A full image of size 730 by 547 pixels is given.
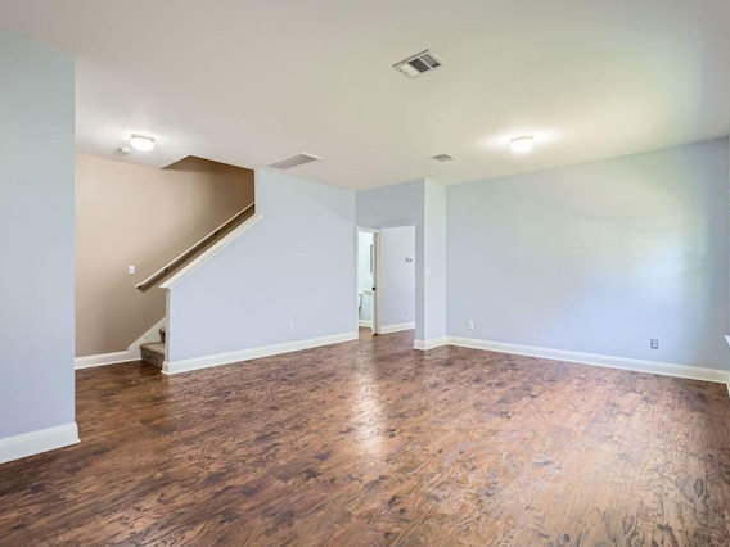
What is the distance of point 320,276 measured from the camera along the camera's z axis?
20.7ft

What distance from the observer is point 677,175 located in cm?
456

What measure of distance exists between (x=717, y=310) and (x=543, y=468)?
3460mm

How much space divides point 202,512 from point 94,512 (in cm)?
55

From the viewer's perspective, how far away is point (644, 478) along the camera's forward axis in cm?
232

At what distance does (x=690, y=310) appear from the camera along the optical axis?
4.48 m

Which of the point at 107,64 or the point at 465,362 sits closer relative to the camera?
the point at 107,64

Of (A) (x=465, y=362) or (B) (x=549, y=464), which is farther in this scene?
(A) (x=465, y=362)

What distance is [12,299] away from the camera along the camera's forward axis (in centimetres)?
235

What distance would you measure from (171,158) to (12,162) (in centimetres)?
270

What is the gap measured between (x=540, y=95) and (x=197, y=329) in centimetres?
448

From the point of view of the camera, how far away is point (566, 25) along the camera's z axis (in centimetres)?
233

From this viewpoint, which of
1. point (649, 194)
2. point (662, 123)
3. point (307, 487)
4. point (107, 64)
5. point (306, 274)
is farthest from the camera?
point (306, 274)

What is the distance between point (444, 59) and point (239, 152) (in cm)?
288

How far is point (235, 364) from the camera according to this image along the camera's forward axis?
16.3 ft

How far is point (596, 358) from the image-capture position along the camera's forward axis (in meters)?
5.10

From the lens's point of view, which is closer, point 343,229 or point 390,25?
point 390,25

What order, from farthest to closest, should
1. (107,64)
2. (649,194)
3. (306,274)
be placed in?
(306,274) > (649,194) > (107,64)

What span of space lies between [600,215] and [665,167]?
0.81 m

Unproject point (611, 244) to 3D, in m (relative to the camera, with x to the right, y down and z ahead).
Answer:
(3.15, -0.37, 5.00)

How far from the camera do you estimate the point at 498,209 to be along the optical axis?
19.7ft

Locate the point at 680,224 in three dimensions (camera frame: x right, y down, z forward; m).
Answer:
(3.64, -0.57, 4.54)

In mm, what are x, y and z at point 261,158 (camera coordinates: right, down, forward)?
(-1370, -1512, 4902)
